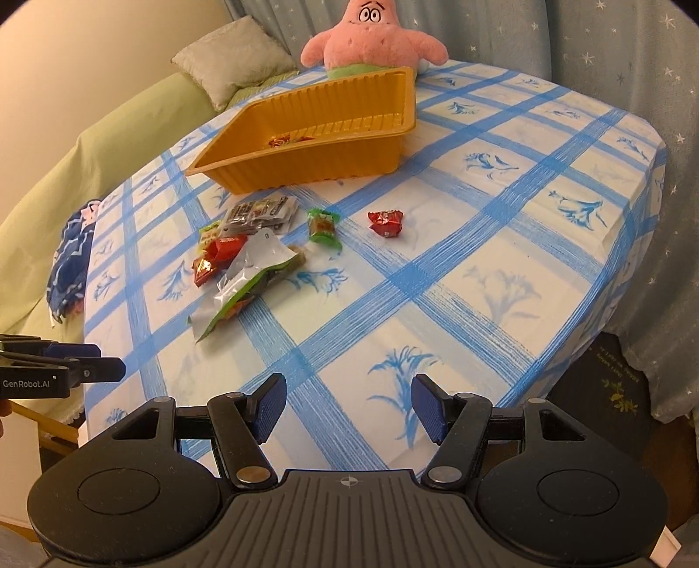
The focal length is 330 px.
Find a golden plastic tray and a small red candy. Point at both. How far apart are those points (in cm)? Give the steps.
Golden plastic tray: pixel (358, 119), depth ≈ 43.2 cm
Small red candy: pixel (387, 223), depth ≈ 26.4 cm
Offset in the image plane ≈ 20.8 cm
Depth offset = 43.2 − 26.4 = 16.8 cm
Straight-line distance = √(offset in the image plane² + depth offset²) = √(20.8² + 16.8²) = 26.7 cm
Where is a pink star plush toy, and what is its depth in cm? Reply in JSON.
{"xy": [370, 40], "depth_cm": 39.2}
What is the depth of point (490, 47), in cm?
50.9
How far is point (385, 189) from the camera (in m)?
0.32
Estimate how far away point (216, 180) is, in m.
0.36
